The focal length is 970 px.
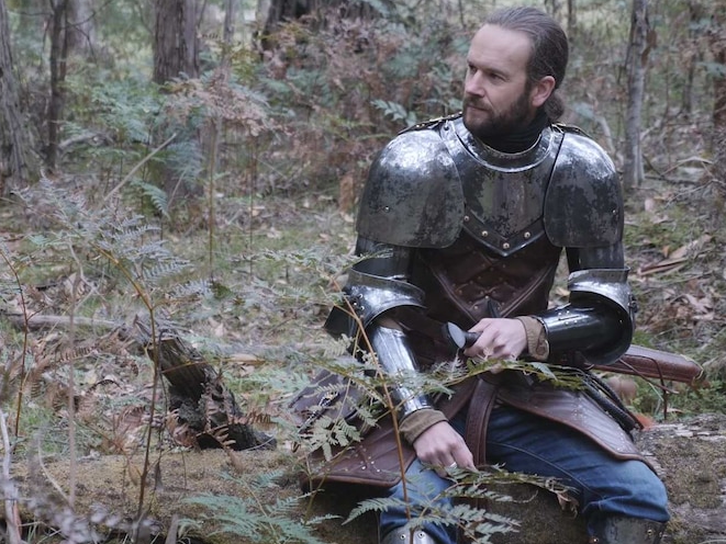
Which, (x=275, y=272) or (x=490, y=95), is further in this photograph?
(x=275, y=272)

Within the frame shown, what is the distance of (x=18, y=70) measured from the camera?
29.4 feet

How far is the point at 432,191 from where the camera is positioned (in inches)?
117

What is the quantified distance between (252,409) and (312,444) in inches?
9.6

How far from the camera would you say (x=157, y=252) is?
2418mm

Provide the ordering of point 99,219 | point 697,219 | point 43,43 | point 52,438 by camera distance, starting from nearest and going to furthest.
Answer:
point 99,219 < point 52,438 < point 697,219 < point 43,43

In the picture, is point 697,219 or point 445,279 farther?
point 697,219

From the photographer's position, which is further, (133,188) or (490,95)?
(133,188)

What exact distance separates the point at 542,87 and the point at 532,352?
2.77ft

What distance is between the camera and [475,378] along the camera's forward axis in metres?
2.98

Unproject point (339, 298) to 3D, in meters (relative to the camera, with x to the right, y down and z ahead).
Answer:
(-0.06, 0.07, 2.46)

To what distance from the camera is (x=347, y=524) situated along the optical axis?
2872mm

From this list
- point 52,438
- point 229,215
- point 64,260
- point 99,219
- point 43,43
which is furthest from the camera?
point 43,43

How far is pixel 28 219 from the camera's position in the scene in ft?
20.2

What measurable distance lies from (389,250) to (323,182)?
16.8ft

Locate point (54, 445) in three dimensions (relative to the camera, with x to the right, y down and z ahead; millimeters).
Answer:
(-1143, 645, 3577)

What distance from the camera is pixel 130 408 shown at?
292 cm

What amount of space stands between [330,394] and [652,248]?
4.06m

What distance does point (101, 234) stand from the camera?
7.49 feet

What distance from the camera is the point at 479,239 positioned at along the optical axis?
304 centimetres

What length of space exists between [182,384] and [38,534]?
0.68 meters

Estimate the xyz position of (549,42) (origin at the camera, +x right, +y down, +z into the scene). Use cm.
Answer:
(58, -72, 304)

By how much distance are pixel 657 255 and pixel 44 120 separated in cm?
538
